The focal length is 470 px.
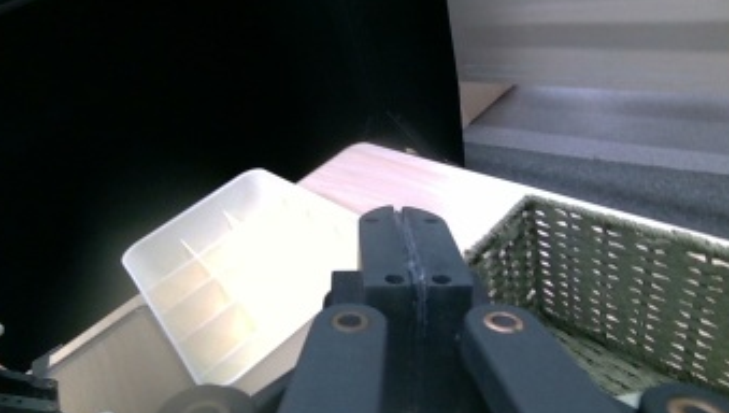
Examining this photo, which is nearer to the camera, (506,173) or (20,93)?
(20,93)

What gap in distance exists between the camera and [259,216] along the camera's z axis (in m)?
0.572

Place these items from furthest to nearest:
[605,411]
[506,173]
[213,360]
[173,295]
[506,173] > [173,295] > [213,360] > [605,411]

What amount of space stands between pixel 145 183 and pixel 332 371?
1.390m

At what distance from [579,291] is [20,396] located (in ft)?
1.408

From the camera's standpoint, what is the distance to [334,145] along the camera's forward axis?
1708 mm

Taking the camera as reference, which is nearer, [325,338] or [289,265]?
[325,338]

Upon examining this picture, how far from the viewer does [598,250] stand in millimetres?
306

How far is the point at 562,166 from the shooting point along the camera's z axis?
5.322ft

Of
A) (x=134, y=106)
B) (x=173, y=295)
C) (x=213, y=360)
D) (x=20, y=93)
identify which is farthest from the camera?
(x=134, y=106)

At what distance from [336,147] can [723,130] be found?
1.261 metres

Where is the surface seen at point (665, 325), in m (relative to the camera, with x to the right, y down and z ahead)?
(0.192, 0.076, 0.298)

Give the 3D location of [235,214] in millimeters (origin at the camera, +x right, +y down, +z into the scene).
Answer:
(-165, 10, 593)

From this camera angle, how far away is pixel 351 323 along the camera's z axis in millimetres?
73

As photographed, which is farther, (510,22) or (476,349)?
(510,22)

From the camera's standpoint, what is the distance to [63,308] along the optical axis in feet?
4.048

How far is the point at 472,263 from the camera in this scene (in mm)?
303

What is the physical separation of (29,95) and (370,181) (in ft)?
3.071

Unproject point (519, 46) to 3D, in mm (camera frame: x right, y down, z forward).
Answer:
(515, -534, 1572)

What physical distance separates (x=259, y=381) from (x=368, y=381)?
1.024 feet

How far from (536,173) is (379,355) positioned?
5.550ft

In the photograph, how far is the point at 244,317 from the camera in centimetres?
45.2

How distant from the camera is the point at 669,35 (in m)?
1.244
